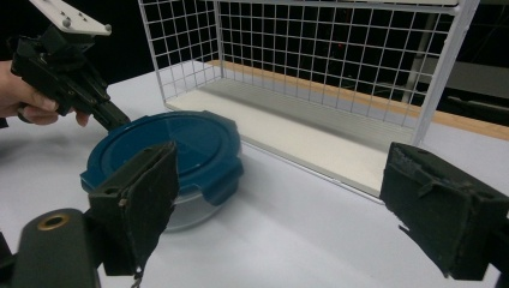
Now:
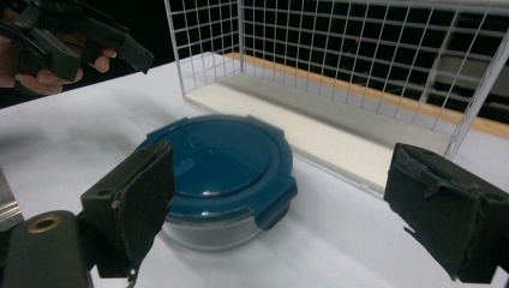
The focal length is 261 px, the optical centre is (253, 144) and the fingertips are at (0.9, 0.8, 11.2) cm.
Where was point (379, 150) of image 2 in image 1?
[353, 147]
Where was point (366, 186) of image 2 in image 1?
[339, 181]
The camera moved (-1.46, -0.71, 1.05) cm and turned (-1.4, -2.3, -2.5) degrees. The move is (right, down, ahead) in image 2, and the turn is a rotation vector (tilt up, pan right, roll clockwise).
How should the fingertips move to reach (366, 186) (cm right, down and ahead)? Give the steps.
Same point in image 1: (339, 181)
Lens distortion: small
Without the rotation = (339, 181) rotated by (1.4, 2.3, 2.5) degrees = (349, 179)
Disparity in x = 349 − 366 = -17 px
Pixels from centre = 349 − 253 = 96 px
Depth = (focal length × move right − pixels from centre × move ahead) ÷ disparity = (261 × (-1.46) − 96 × 1.05) ÷ (-17) = (-381.06 − 100.8) ÷ (-17) = -481.86 ÷ (-17) = 28.3 cm
Right of the camera = (x − centre x) × depth ÷ focal length = (366 − 253) × 28.3 ÷ 261 = 12.3 cm
Down from the camera = (y − centre y) × depth ÷ focal length = (186 − 144) × 28.3 ÷ 261 = 4.6 cm
From the fingertips = (right, down, depth) − fingertips = (12.3, 4.6, 28.3) − (0.9, 0.8, 11.2) = (11.4, 3.8, 17.1) cm
Between the fingers? no
